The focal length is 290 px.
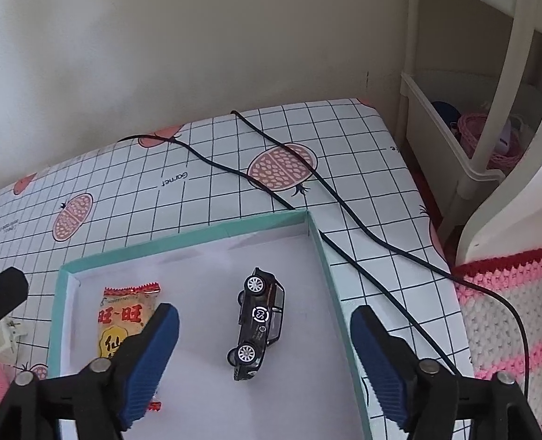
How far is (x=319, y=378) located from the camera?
0.548 ft

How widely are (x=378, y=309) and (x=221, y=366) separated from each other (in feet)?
0.388

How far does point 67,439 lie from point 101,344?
0.333 feet

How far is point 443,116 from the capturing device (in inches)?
13.69

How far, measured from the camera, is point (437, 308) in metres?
0.182

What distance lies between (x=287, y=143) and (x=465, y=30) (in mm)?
317

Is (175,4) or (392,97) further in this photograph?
(392,97)

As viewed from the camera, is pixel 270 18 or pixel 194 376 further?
pixel 270 18

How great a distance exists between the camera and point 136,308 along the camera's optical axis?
187 mm

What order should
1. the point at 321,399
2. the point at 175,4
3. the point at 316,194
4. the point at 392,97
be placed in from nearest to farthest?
the point at 321,399, the point at 316,194, the point at 175,4, the point at 392,97

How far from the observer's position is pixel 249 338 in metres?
0.160

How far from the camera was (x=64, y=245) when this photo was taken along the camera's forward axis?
0.882 feet

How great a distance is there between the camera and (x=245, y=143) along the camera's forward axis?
0.309 m

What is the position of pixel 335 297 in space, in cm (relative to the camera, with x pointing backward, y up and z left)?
(-17.6, -4.9, -4.1)

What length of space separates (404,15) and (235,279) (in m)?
0.396

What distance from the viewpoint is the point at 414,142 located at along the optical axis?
0.393 metres

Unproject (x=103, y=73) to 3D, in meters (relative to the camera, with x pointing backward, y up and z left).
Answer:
(-0.338, 0.224, 0.248)

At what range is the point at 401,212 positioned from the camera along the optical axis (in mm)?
232

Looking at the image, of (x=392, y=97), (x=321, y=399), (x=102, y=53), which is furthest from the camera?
(x=392, y=97)

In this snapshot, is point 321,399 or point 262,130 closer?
point 321,399

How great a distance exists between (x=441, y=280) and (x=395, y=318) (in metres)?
0.050

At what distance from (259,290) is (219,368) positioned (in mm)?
65

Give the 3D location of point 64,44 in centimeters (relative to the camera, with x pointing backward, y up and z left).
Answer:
(-28.0, 26.2, 29.7)
